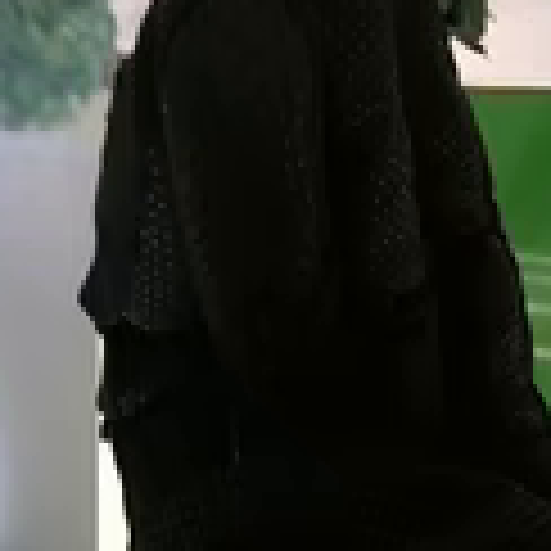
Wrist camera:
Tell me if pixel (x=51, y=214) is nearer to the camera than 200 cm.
no
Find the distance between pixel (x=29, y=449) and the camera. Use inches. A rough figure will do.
Close to 130 in.
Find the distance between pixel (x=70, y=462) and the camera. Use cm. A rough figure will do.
Looks like 319 cm.
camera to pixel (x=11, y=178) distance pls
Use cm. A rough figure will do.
The camera is 323 cm from pixel (x=11, y=178).
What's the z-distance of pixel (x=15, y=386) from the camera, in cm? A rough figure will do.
332 cm or so.
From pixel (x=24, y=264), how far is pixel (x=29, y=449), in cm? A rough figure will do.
roughly 61 cm
